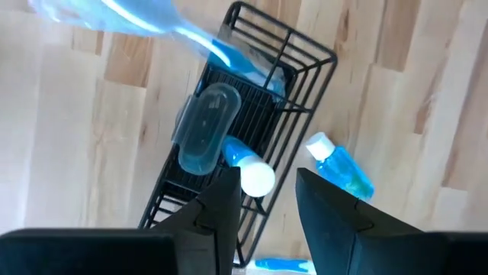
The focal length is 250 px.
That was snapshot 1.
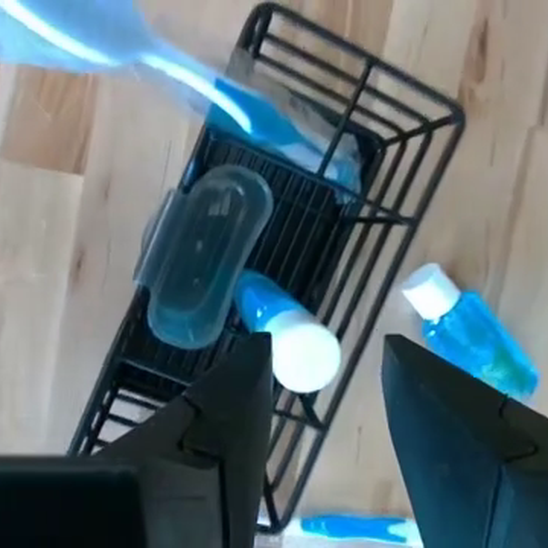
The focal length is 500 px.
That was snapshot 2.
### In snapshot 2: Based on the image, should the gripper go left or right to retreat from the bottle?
left

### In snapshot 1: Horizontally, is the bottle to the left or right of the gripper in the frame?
right

